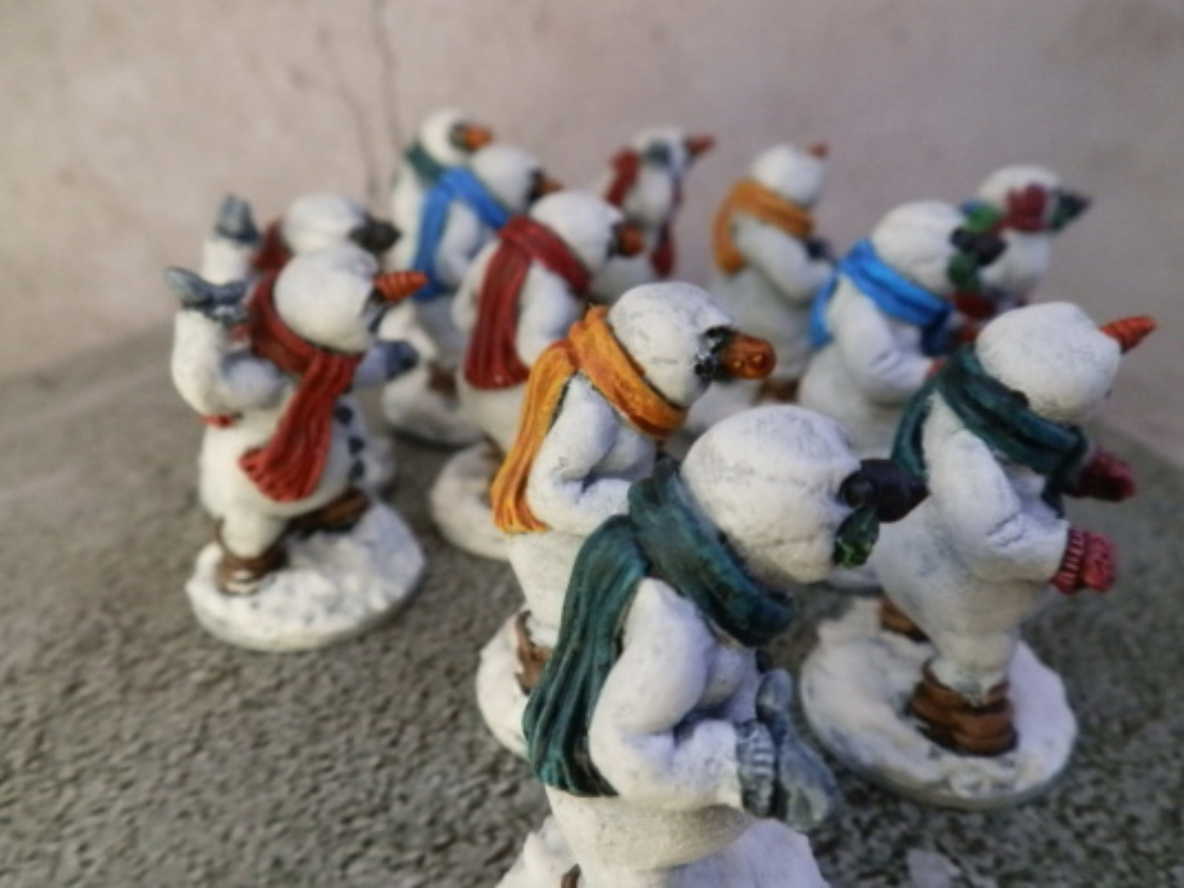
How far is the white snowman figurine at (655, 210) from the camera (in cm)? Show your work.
Edge pixels: (666, 126), (610, 302)
Real span ≈ 3.9 cm
Apparent span = √((666 - 610)² + (302 - 126)²) = 185 px
Focal length ≈ 960 px
Depth = focal length · real span / apparent span = 960 · 3.9 / 185 = 20.2 cm
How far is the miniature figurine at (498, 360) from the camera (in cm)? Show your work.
Edge pixels: (594, 194), (442, 535)
Real span ≈ 5.0 cm
Apparent span = √((594 - 442)² + (535 - 194)²) = 373 px
Depth = focal length · real span / apparent span = 960 · 5.0 / 373 = 12.9 cm
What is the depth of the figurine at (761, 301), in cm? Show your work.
Edge pixels: (781, 144), (748, 407)
Real span ≈ 4.6 cm
Apparent span = √((781 - 748)² + (407 - 144)²) = 265 px
Depth = focal length · real span / apparent span = 960 · 4.6 / 265 = 16.7 cm
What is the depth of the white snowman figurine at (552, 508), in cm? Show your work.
Edge pixels: (727, 314), (478, 704)
Real span ≈ 4.6 cm
Apparent span = √((727 - 478)² + (704 - 314)²) = 463 px
Depth = focal length · real span / apparent span = 960 · 4.6 / 463 = 9.5 cm
